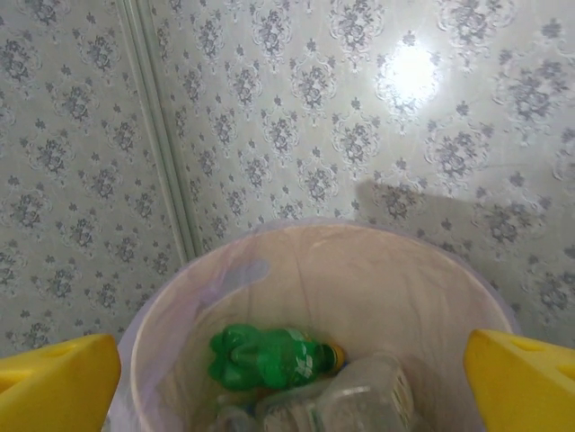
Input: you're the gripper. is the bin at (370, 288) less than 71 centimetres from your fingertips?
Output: Yes.
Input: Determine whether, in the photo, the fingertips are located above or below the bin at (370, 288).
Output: The fingertips appear below the bin at (370, 288) in the photo.
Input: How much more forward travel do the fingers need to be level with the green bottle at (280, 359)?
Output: Estimated 18.3 centimetres.
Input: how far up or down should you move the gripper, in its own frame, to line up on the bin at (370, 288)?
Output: The gripper should go 16.0 centimetres down.
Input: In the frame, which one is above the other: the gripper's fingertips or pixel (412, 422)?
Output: In the frame, the gripper's fingertips are above pixel (412, 422).
